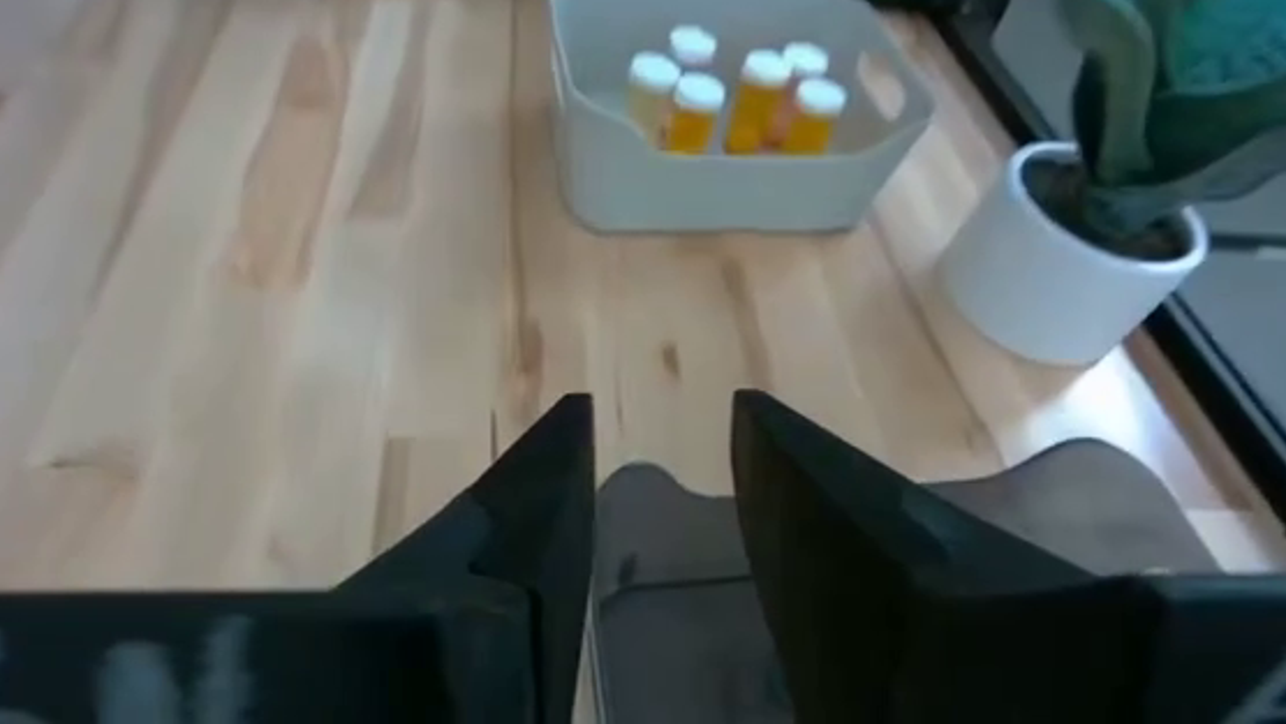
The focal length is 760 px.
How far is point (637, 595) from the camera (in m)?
0.278
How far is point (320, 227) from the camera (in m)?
0.380
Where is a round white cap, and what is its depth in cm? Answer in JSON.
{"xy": [819, 95], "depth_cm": 40.7}
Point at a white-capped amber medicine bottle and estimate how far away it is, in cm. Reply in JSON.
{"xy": [699, 89], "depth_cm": 39.7}
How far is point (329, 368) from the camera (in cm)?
32.6
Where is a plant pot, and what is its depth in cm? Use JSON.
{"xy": [1051, 294], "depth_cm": 35.9}
